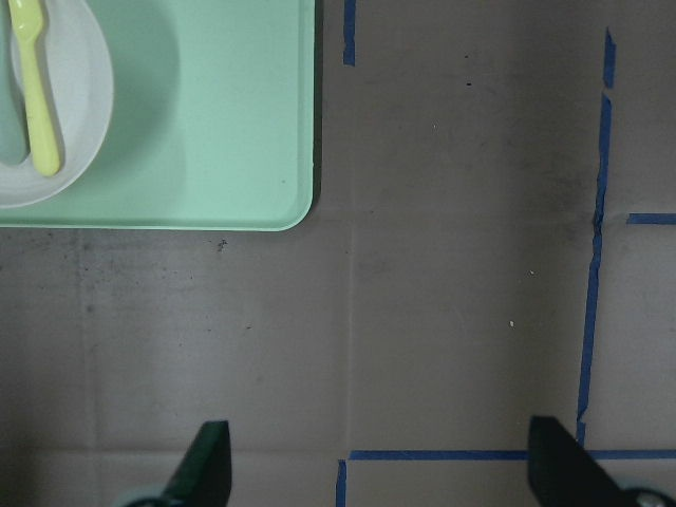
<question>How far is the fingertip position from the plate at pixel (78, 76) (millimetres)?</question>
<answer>412mm</answer>
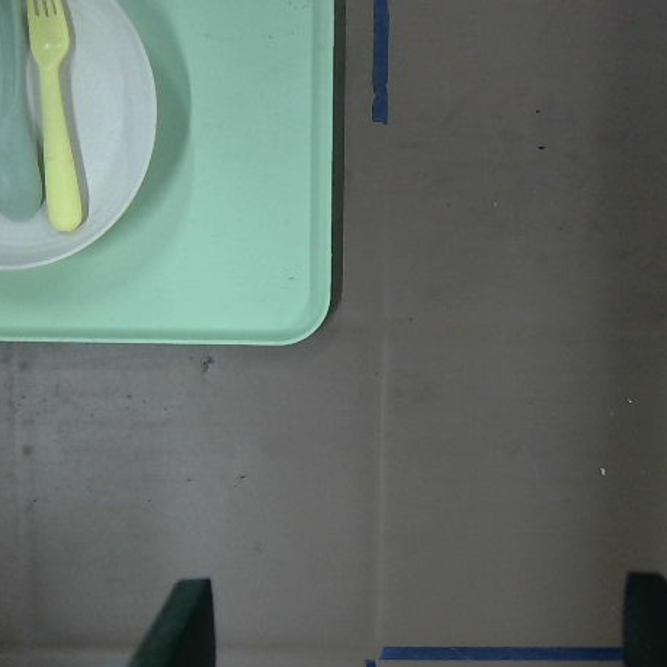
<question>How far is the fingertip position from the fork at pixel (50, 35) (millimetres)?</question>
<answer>427mm</answer>
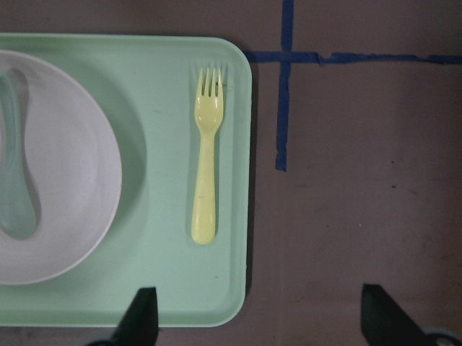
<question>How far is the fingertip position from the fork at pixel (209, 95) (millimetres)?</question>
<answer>191mm</answer>
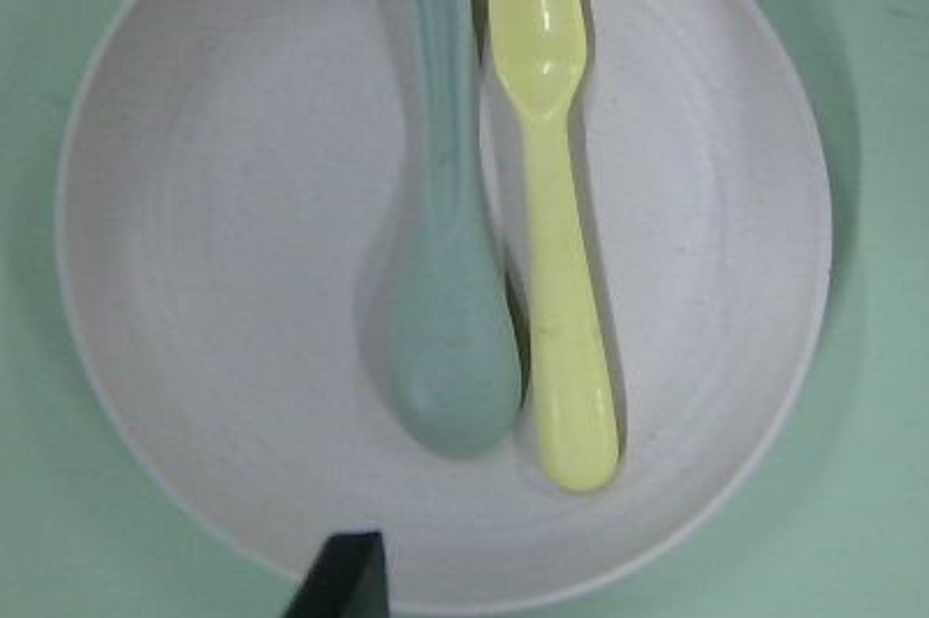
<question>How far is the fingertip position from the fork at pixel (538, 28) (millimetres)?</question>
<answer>160mm</answer>
